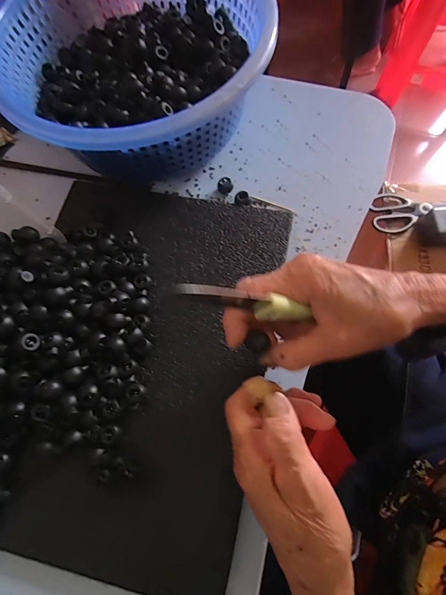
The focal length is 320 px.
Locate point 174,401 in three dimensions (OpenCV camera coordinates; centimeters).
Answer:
(-4.2, 9.0, 27.8)

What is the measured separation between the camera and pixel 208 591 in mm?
225

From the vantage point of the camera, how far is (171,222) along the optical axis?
1.128 ft

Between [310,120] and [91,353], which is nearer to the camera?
[91,353]

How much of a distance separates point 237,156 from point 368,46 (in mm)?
1567

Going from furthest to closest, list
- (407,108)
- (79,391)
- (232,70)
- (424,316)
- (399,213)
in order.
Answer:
1. (407,108)
2. (399,213)
3. (232,70)
4. (79,391)
5. (424,316)

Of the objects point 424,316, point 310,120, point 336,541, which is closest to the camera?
point 336,541

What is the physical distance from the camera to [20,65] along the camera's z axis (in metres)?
0.348

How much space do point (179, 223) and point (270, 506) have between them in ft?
0.864

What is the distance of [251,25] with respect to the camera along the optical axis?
0.342 metres

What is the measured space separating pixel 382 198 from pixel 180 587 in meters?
0.672

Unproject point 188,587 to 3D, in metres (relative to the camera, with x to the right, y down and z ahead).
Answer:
(-0.024, 0.205, 0.226)

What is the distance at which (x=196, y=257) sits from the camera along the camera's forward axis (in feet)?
1.067

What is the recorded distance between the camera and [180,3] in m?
0.393

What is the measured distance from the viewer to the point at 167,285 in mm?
319

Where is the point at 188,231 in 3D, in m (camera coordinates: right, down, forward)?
(-0.035, -0.068, 0.337)

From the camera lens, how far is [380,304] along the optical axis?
197mm

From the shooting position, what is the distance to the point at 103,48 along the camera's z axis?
354 mm

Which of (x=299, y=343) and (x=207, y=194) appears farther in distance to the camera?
(x=207, y=194)

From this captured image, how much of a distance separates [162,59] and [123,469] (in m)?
0.388

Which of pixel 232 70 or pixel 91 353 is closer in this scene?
pixel 91 353

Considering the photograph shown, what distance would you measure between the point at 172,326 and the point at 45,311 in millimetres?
106

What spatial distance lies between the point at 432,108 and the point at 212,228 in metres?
1.562
